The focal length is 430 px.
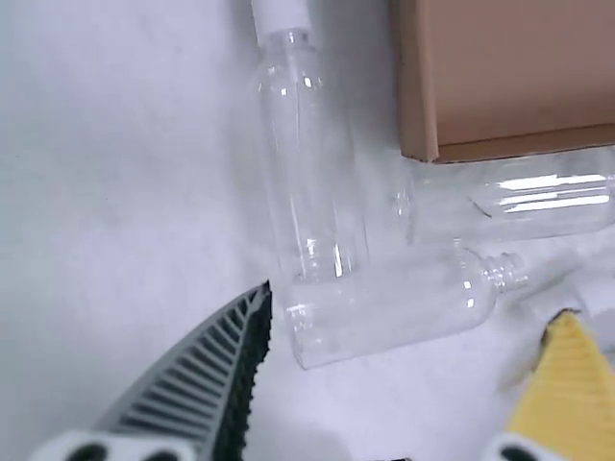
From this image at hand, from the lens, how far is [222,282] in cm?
22.5

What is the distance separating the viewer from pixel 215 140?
0.21 m

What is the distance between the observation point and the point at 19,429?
244mm

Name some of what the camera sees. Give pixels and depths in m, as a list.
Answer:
- uncapped bottle (394,307): 0.226 m
- box (490,78): 0.203 m

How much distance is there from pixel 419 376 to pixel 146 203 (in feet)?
0.56

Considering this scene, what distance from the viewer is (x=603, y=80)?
0.661 feet

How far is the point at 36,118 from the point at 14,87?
0.056ft

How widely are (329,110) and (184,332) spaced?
0.14 metres

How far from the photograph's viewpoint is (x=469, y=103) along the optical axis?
0.672 feet

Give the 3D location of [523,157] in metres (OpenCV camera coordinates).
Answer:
(0.103, -0.035, 0.210)

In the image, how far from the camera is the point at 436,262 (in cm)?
22.1

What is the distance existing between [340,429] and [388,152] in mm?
153

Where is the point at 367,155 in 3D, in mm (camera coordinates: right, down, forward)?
(29, -37, 211)

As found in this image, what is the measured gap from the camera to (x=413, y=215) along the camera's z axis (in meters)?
0.22

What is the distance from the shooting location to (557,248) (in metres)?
0.22
